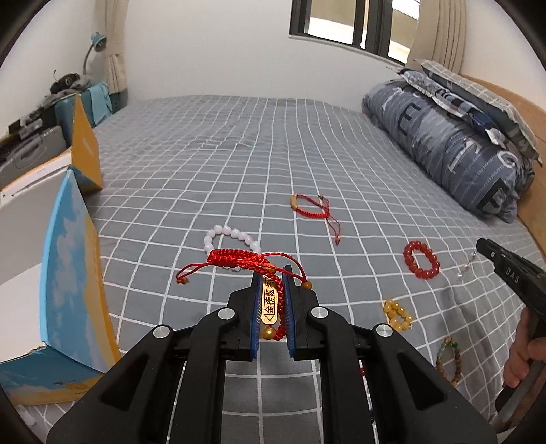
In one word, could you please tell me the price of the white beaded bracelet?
Unknown.

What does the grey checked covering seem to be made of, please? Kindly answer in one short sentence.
It seems to be made of fabric.

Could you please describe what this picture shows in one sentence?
Several bracelets and beaded or corded pieces are spread out on a grey checked cloth, with a black gripper in front and a hand at the right edge.

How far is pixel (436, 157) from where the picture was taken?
approx. 20.7 inches

